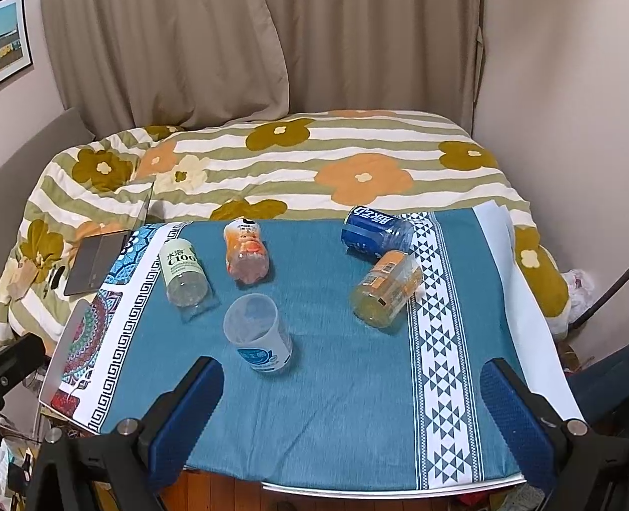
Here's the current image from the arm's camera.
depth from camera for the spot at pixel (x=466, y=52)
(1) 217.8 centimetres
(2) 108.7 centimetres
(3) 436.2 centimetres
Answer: 2
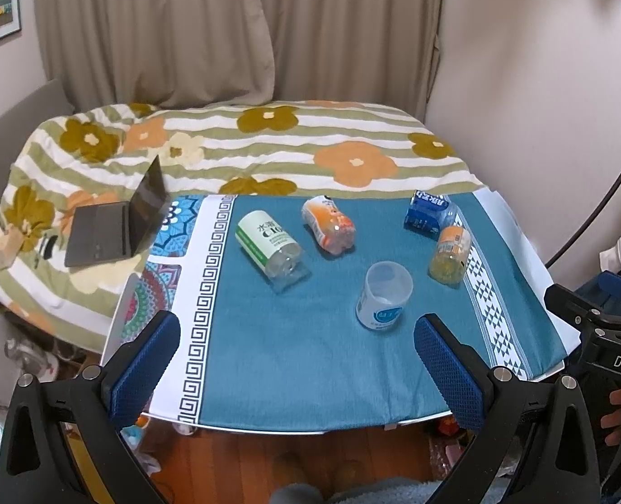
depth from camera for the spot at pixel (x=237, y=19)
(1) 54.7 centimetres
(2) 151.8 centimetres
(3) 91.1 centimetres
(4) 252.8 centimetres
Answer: 3
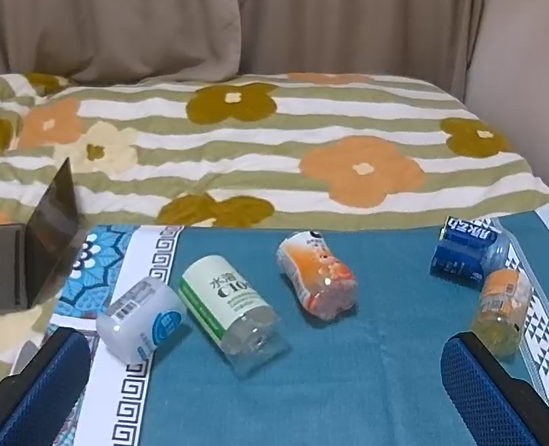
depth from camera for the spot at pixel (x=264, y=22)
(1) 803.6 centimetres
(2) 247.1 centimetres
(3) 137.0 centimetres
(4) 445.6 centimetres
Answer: 3
